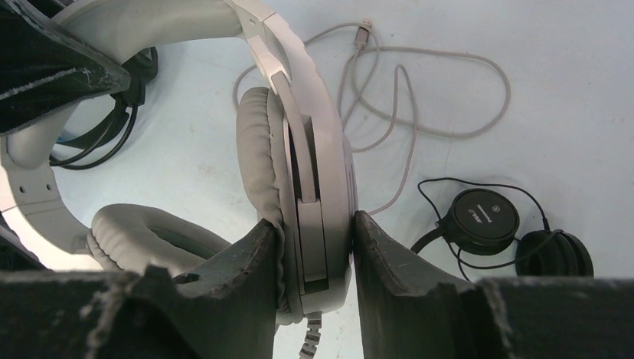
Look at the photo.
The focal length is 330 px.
Q: What depth does the camera see pixel (58, 81) at? Reply in plain English.
A: From the look of it, pixel (58, 81) is 163 millimeters from the camera.
Q: Seen from the camera, which is farther off, pixel (287, 132) or pixel (99, 205)? Reply in plain English.
A: Of pixel (287, 132) and pixel (99, 205), the camera is farther from pixel (99, 205).
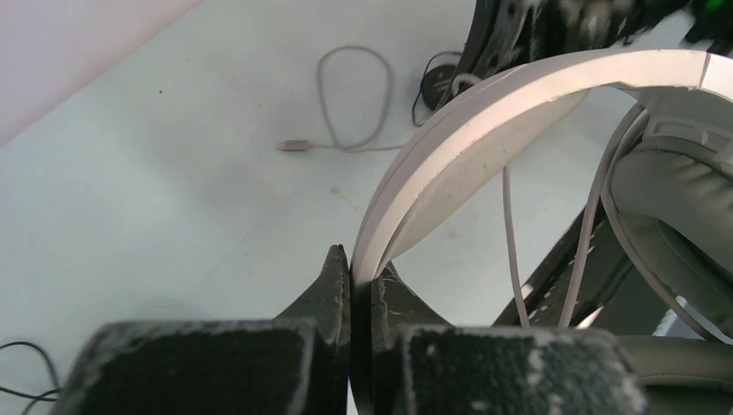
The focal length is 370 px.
Q: What depth does the camera see pixel (351, 93) at? Reply in plain English.
A: From the look of it, pixel (351, 93) is 574 millimeters from the camera.
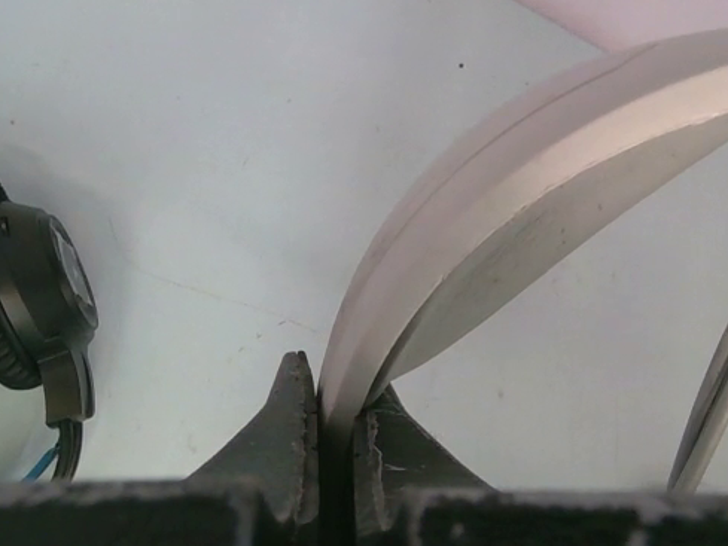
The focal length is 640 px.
Q: What depth does the camera see pixel (512, 94) at? Reply in plain English.
A: From the look of it, pixel (512, 94) is 597 millimeters from the camera.
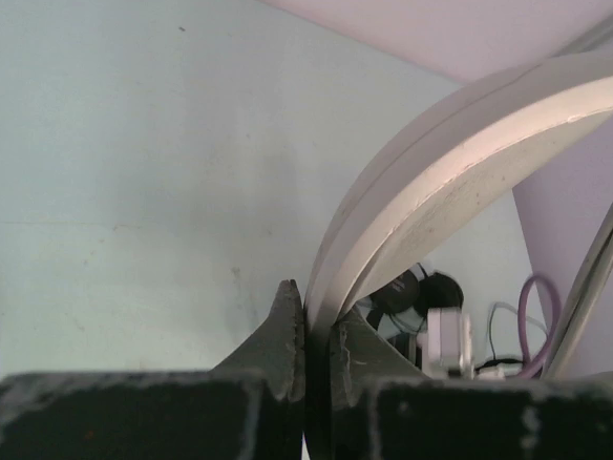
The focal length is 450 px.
Q: What depth does the camera see pixel (535, 199) at? Reply in plain English.
A: From the look of it, pixel (535, 199) is 902 millimeters from the camera.
